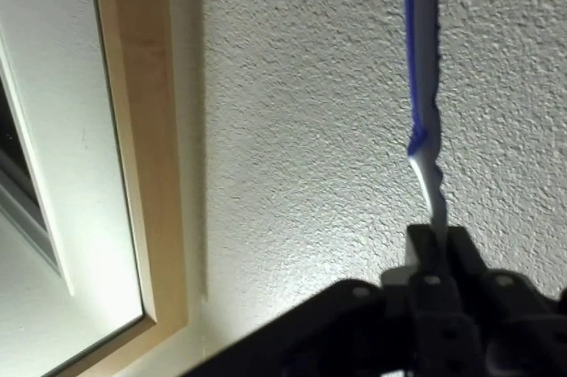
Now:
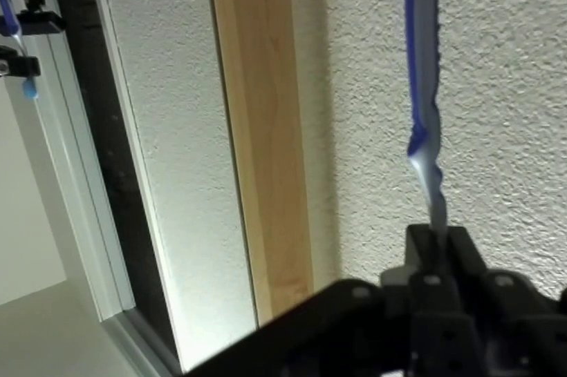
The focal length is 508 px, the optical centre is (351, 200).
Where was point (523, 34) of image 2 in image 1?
out of view
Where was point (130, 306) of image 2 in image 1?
out of view
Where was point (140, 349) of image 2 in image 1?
out of view
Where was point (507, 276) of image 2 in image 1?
on the gripper
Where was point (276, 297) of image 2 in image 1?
[128, 57]
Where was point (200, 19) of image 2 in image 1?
out of view
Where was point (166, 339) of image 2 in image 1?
[12, 154]
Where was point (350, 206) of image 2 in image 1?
out of view
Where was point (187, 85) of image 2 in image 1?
out of view
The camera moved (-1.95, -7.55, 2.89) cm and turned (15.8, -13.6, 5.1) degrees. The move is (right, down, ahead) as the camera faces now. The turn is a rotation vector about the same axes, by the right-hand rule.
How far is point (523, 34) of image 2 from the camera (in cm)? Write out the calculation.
In image 1: out of view, so can't triangulate
Depth by eye ≈ 31.3 cm
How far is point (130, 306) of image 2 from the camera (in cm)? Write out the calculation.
In image 1: out of view, so can't triangulate
Depth by eye ≈ 202.1 cm
